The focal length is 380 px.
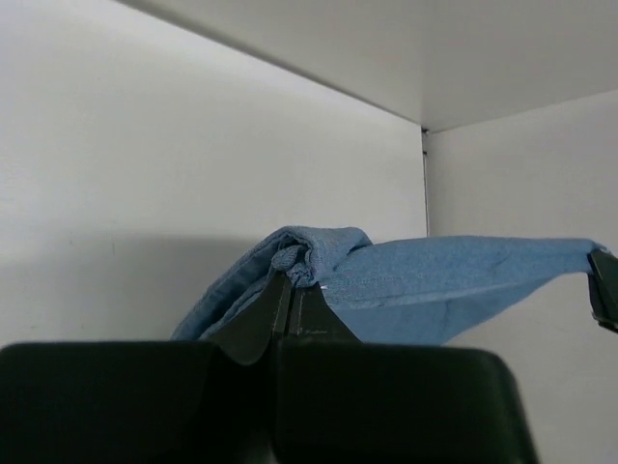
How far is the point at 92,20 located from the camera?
0.450m

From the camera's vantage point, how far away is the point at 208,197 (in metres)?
0.538

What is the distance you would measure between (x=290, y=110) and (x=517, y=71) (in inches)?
16.06

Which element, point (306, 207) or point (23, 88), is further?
point (306, 207)

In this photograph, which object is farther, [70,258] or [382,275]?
[70,258]

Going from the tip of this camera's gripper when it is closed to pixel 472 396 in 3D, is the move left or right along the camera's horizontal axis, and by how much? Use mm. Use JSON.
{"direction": "right", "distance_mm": 20}

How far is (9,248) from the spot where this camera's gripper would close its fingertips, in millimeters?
385

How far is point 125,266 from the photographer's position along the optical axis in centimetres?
45.7

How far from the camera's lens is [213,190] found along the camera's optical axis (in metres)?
0.545

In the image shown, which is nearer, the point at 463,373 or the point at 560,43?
the point at 463,373

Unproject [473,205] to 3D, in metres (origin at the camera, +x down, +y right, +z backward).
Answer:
(-0.075, 0.408, -0.937)

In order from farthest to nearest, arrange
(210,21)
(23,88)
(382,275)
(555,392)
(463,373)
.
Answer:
(555,392) > (210,21) > (23,88) > (382,275) > (463,373)

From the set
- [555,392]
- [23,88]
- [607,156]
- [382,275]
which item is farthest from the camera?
[555,392]

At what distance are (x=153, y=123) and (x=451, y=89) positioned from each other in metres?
0.566

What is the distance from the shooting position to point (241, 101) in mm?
589

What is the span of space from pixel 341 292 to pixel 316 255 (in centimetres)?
3.3

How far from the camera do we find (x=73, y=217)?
427mm

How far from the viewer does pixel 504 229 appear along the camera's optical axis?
2.897 ft

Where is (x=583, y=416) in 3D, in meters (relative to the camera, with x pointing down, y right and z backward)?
(0.366, 0.557, -0.762)

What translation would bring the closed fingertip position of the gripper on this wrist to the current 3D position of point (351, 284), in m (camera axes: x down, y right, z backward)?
(0.005, 0.025, -0.022)

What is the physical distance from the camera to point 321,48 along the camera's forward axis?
594mm

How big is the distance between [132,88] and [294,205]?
0.297 m

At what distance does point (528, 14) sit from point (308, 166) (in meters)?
0.385

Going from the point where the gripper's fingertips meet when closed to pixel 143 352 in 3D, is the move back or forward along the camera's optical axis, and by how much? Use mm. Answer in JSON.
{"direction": "back", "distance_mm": 115}

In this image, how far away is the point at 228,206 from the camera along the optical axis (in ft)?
1.836

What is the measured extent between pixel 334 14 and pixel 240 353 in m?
0.542

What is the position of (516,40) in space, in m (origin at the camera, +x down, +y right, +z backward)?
(-0.292, 0.310, -0.562)
